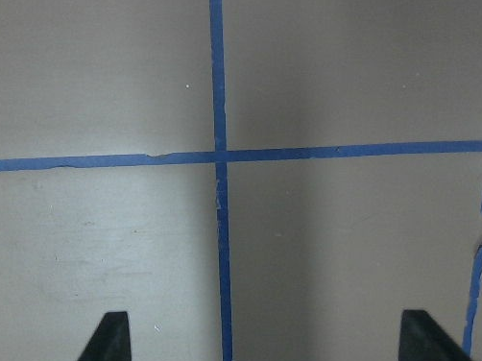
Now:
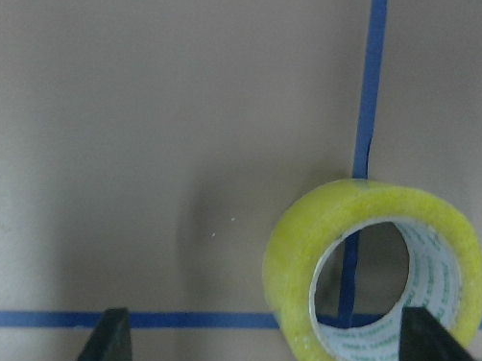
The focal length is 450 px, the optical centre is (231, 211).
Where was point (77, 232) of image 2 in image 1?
[309, 92]
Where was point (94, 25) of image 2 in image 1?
out of view
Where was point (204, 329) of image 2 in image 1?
[395, 157]
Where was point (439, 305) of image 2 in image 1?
out of view
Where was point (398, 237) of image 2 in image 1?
out of view
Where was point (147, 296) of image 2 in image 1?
[356, 135]
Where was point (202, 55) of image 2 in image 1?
out of view
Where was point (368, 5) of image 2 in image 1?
out of view
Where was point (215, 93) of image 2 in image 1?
out of view
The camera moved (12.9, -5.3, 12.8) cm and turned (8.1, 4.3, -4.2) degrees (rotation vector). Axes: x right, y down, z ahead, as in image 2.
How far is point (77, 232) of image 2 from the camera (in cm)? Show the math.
Same point in image 1: (309, 92)
Lens distortion: small
Without the rotation = (309, 92) rotated by (-8.1, -4.3, 4.2) degrees = (279, 163)
Parallax in x = 279 - 77 = 202 px
Pixels from centre = 279 - 231 = 48 px
Depth = (focal length · move right - pixels from centre · move ahead) / parallax = (450 · 12.9 - 48 · 12.8) / 202 = (5805 - 614.4) / 202 = 5190.6 / 202 = 25.7 cm
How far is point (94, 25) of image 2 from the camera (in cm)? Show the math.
Same point in image 1: out of view, so can't triangulate
Estimated depth ≈ 24.1 cm
